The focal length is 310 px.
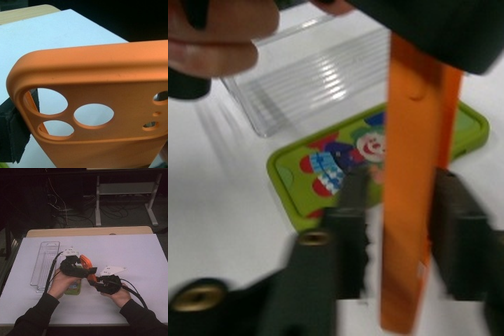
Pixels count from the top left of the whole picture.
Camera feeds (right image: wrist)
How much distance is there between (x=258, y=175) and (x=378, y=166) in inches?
3.59

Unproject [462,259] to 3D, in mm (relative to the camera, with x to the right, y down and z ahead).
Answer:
(28, 20, 64)

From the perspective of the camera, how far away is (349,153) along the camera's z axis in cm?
21.3

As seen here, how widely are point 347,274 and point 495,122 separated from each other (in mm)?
202

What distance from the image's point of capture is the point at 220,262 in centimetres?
18.9

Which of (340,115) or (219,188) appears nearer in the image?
(219,188)

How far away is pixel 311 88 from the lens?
0.978 feet

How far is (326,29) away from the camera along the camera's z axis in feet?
1.273

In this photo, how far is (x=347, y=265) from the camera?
70 millimetres

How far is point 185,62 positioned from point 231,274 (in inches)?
4.62

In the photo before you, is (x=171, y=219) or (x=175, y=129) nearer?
(x=171, y=219)

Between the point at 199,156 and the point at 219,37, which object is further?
the point at 199,156

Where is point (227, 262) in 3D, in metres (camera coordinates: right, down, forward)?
(-0.064, 0.056, 0.188)

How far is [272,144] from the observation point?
252 mm

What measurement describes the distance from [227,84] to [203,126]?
0.065m

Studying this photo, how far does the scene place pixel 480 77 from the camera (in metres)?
0.264

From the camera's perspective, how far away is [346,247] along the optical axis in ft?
0.228

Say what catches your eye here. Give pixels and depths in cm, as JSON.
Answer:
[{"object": "orange case", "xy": [415, 182], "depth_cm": 6.1}]
